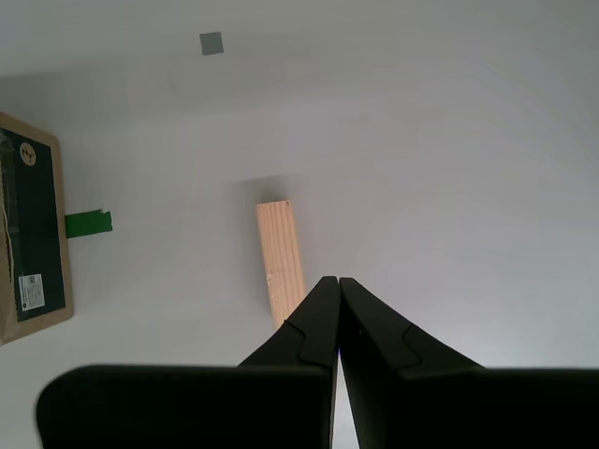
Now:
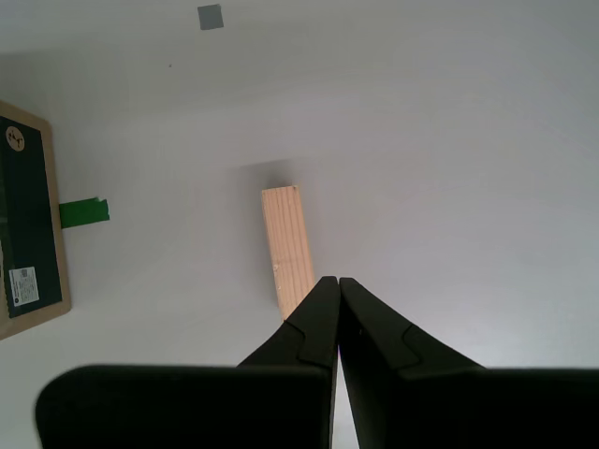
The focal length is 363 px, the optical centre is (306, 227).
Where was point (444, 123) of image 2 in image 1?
[428, 143]
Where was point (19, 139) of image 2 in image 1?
[31, 155]
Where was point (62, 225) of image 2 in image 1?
[67, 235]
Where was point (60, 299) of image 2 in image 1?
[63, 306]
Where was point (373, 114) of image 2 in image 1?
[362, 134]
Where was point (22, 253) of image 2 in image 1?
[31, 261]
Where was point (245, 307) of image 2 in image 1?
[240, 314]
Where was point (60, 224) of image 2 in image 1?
[65, 234]
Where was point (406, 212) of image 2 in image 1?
[393, 226]
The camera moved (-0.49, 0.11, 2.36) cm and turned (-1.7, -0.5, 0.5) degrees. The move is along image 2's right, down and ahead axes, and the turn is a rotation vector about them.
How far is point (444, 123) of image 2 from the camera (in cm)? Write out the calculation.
Match in image 1: (428, 143)
Lens distortion: small
With the camera's turn undone = (428, 143) rotated by (1.7, 0.5, -0.5) degrees = (432, 130)
Parallax in x = 432 - 444 = -12 px
Pixels from centre = 432 - 306 = 126 px
Depth = (focal length · move right - pixels from centre · move ahead) / parallax = (363 · (-0.49) - 126 · 2.36) / (-12) = (-177.87 - 297.36) / (-12) = -475.23 / (-12) = 39.6 cm
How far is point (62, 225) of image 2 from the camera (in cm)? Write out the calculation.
Match in image 1: (67, 235)
Lens distortion: small
With the camera's turn undone = (67, 235) rotated by (1.7, 0.5, -0.5) degrees = (72, 226)
Parallax in x = 72 - 62 = 10 px
Pixels from centre = 72 - 306 = -234 px
Depth = (focal length · move right - pixels from centre · move ahead) / parallax = (363 · (-0.49) - (-234) · 2.36) / 10 = (-177.87 - (-552.24)) / 10 = 374.37 / 10 = 37.4 cm
